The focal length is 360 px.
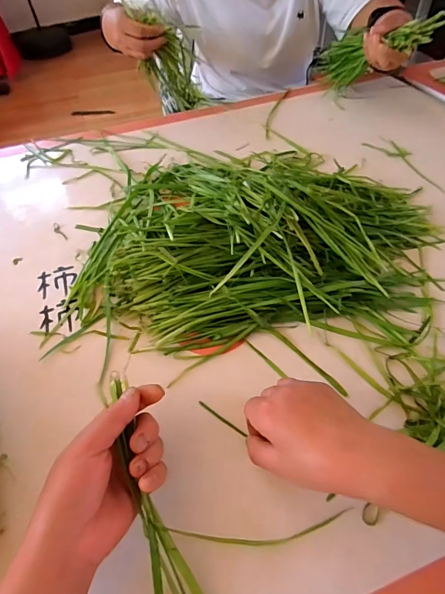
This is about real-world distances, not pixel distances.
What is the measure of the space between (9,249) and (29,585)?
16.08 inches

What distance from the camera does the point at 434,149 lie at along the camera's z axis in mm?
590

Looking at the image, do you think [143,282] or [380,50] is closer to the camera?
[143,282]

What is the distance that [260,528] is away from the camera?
291mm

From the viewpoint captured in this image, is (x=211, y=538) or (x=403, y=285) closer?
(x=211, y=538)

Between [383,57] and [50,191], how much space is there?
1.858ft

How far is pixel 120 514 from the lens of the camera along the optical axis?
261 mm

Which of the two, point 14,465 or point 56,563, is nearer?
point 56,563

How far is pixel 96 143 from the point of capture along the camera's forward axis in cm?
65.9

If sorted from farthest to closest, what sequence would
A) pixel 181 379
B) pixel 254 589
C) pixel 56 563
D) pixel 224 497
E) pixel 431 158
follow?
1. pixel 431 158
2. pixel 181 379
3. pixel 224 497
4. pixel 254 589
5. pixel 56 563

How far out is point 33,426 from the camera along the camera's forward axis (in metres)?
0.35

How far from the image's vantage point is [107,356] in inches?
15.36

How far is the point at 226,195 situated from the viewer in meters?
0.46

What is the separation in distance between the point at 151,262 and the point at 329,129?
1.414 ft

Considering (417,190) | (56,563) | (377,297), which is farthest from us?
(417,190)

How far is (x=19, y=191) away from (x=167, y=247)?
1.029 ft

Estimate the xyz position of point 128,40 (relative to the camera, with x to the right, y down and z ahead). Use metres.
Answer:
(-0.169, -0.460, 0.663)

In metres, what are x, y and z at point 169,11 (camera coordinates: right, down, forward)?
(-0.121, -0.650, 0.839)

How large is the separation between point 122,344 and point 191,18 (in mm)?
826

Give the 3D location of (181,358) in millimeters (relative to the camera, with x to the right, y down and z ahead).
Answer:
(-43, 65, 385)

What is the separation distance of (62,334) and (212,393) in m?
0.18

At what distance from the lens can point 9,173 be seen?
610mm

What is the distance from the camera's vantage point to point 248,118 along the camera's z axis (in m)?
0.68
